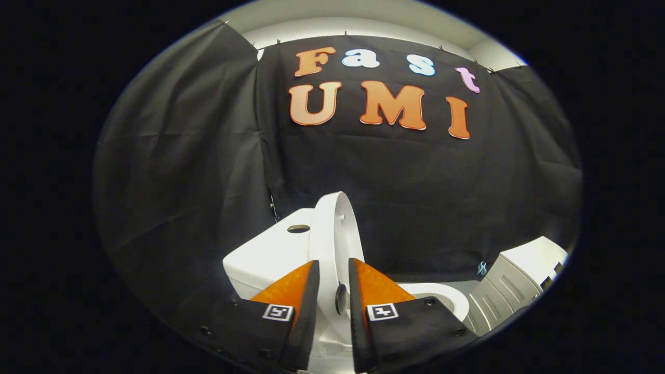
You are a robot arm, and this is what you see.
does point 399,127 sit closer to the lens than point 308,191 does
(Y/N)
Y.

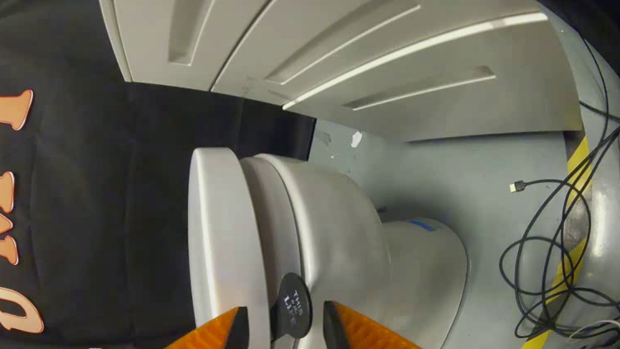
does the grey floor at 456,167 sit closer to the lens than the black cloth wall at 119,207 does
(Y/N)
Y.

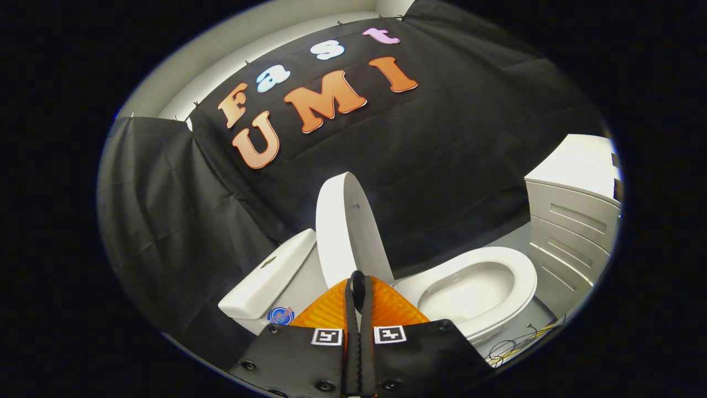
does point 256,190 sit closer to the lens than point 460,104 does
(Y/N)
N.

